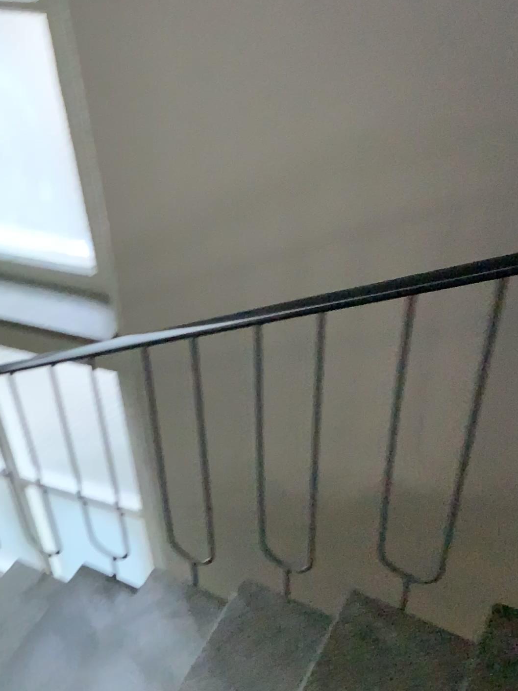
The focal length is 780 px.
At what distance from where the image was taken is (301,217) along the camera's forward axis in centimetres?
181

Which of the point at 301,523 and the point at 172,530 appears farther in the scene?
the point at 172,530

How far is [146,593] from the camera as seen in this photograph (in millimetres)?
2358

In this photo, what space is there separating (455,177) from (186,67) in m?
0.61

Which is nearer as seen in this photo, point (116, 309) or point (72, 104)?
point (72, 104)

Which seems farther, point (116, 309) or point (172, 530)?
point (172, 530)

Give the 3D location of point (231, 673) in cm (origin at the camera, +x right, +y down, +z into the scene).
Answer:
(-7, 79, 191)

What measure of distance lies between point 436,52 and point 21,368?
145 centimetres

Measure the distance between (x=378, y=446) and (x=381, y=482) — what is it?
0.14 m

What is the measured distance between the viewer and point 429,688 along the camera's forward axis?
5.53 ft

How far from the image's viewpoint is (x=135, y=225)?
1987 mm

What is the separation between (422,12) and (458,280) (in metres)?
0.53

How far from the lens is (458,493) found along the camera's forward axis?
221cm

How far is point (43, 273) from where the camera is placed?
8.34 feet

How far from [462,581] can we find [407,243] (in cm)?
119

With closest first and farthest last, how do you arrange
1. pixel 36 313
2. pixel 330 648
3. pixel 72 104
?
pixel 330 648
pixel 72 104
pixel 36 313

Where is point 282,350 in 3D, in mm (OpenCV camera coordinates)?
(63, 13, 2107)

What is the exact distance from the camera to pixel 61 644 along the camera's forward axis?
2.35 meters

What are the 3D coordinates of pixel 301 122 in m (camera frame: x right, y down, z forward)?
(0.09, -0.47, 1.66)

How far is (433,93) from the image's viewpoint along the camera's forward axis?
1521 mm

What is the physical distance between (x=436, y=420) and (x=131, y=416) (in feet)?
3.30

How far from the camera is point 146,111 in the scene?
177 centimetres

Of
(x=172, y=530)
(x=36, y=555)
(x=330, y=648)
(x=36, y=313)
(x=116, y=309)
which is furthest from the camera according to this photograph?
(x=36, y=555)
